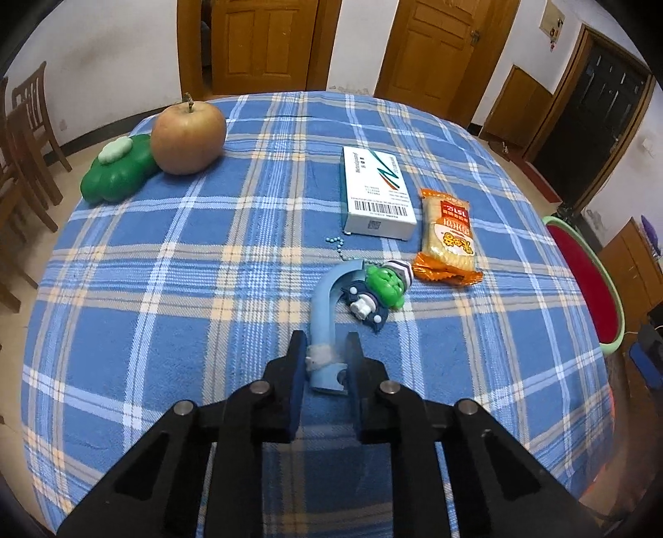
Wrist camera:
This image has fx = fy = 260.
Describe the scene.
A table covered with a blue plaid cloth holds a round apple-like object, a green pepper-like object, a white box, a snack packet and a blue strap with small toy figures. A black gripper reaches in from the bottom of the view. Wooden doors, chairs and white walls are in the background.
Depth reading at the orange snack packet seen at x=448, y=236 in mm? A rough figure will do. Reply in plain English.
Estimated at 158 mm.
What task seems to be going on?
The gripper seems to be picking up or placing the blue strap with the toy figures on the table.
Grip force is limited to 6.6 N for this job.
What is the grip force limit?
The grip force limit is 6.6 N.
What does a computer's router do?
A router passes data between networks, such as a home network and the internet.
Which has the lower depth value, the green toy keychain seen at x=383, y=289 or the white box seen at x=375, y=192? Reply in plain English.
The closer one is the green toy keychain.
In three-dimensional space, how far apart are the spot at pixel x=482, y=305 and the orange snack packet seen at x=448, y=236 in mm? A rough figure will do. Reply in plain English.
Around 56 mm.
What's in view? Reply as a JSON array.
["table with plaid cloth", "apple-like round object", "green pepper-like object", "white box", "orange snack packet", "blue strap with toy figures", "black gripper", "chairs", "doors"]
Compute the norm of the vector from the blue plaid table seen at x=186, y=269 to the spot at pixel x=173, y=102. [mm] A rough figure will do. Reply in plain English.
They're about 1820 mm apart.
